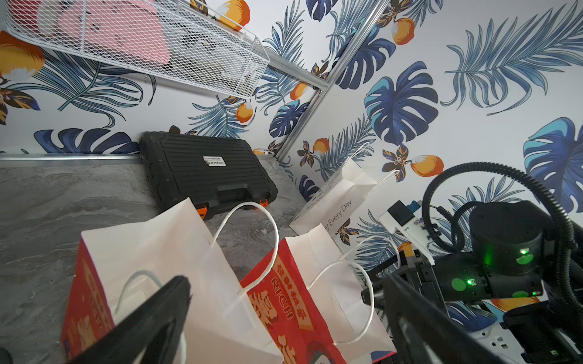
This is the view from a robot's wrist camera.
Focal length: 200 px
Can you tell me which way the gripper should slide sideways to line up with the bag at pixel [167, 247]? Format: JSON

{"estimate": "left"}

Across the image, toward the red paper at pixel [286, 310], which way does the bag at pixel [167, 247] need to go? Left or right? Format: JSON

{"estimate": "right"}

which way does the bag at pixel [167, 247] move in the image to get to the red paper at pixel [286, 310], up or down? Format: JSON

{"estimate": "down"}

